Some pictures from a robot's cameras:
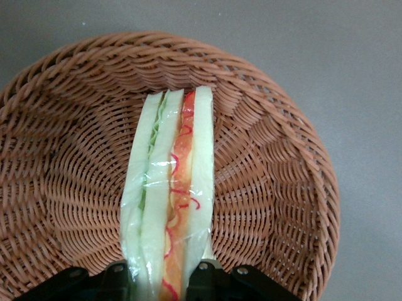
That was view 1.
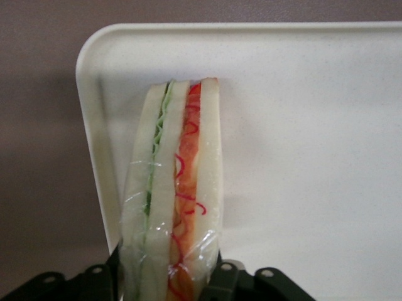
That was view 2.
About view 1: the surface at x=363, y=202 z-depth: 0.234 m
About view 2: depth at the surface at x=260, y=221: 0.209 m
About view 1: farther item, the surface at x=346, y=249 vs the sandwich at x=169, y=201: the surface at x=346, y=249
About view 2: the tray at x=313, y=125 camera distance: 0.180 m
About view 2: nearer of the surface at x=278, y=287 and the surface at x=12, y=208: the surface at x=278, y=287
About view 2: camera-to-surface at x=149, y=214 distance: 0.113 m
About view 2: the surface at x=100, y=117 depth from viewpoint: 0.174 m
